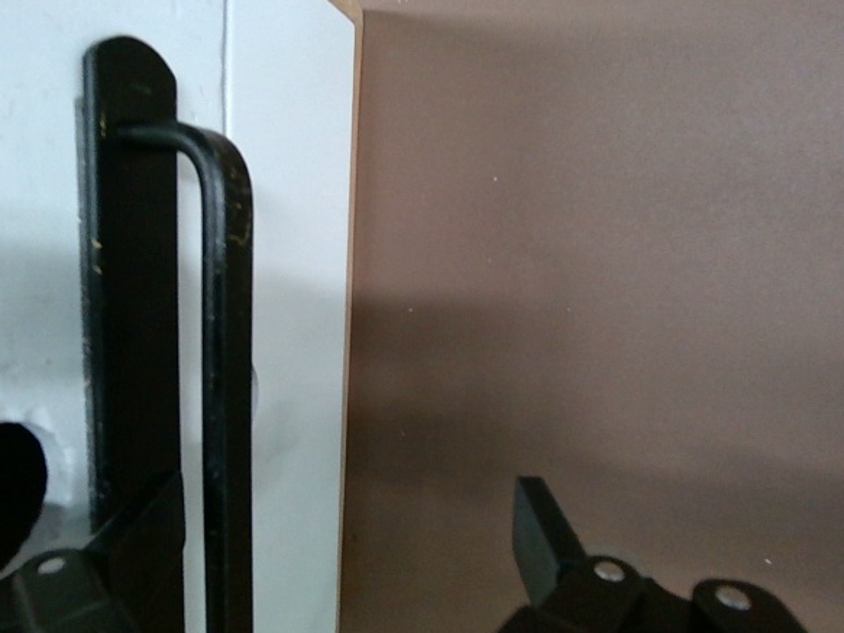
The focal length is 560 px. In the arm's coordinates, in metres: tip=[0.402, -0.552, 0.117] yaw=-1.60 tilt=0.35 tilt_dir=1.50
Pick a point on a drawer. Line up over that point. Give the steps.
Drawer: at (287, 232)
Going straight down, the gripper lands at: (453, 398)
Offset right in the image ≈ -0.050 m
Offset up in the image ≈ 0.085 m
Image right, in the arm's axes = (cos(yaw), sin(yaw)) = (cos(-1.60), sin(-1.60)) = (-0.029, -1.000)
Image up, in the arm's axes = (-sin(yaw), cos(yaw)) = (1.000, -0.029)
Move = offset right · image right + offset up · image up = -0.050 · (-0.029, -1.000) + 0.085 · (1.000, -0.029) = (0.086, 0.048) m
New position = tip + move = (0.402, -0.552) + (0.086, 0.048) = (0.488, -0.504) m
Length of the move = √(0.086² + 0.048²) = 0.098 m
Lined up to begin with (within 0.02 m)? 0.098 ≥ 0.02, so no
